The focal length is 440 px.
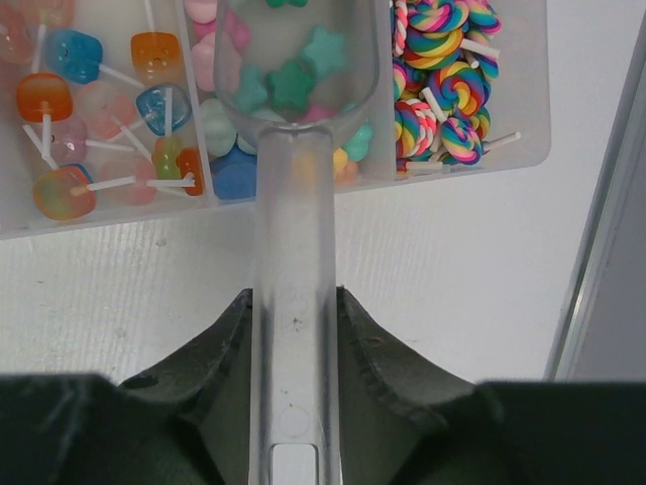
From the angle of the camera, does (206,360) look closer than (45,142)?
Yes

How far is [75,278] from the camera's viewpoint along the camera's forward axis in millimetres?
201

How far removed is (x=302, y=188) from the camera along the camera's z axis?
138mm

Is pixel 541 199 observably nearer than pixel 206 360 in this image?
No

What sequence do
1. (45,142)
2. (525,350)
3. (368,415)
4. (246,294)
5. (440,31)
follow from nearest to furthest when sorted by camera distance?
(368,415)
(246,294)
(45,142)
(440,31)
(525,350)

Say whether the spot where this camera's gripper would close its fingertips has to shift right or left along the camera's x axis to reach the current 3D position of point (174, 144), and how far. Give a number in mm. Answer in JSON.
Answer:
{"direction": "left", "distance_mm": 57}

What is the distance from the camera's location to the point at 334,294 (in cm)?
13.2

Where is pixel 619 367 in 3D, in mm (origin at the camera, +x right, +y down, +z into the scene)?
(198, 84, 300)

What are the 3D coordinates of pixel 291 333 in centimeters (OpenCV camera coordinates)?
(-0.9, 2.6, 12.2)

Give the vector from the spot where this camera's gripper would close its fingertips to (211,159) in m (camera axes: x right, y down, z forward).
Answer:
(-0.041, -0.056, 0.042)

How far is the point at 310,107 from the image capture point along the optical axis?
0.143 meters

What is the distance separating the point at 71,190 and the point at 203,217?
0.197 ft

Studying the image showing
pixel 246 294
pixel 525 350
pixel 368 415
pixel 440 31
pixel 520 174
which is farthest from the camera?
pixel 525 350

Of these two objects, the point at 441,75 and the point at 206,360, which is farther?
the point at 441,75

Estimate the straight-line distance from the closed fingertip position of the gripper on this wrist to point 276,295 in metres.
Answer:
0.023

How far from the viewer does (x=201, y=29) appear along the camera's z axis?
175 mm

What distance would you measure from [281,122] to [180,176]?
68 mm

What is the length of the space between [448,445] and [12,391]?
3.7 cm

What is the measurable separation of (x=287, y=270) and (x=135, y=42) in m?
0.128

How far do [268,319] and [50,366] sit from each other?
0.148 m

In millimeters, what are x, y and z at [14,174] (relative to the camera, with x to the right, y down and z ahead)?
(-117, -26, 158)

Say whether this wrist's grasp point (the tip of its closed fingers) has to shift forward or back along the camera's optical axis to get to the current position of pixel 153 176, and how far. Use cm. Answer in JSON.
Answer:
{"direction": "forward", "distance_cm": 3.8}

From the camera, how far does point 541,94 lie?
0.195m

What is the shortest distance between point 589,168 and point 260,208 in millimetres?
225

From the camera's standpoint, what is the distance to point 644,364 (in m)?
0.288

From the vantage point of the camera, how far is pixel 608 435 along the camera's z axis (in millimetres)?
32

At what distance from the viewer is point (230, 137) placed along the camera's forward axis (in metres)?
0.189
